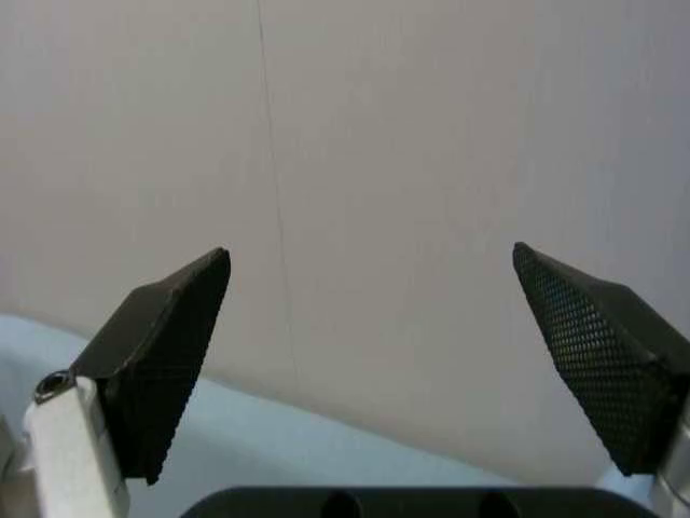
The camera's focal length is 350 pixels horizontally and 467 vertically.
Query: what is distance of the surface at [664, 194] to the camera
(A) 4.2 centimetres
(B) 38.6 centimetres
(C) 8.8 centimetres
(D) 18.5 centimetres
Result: B
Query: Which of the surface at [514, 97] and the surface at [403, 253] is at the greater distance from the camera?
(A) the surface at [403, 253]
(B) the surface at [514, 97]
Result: A
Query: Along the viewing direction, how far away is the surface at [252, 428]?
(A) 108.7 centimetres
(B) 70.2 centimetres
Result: B
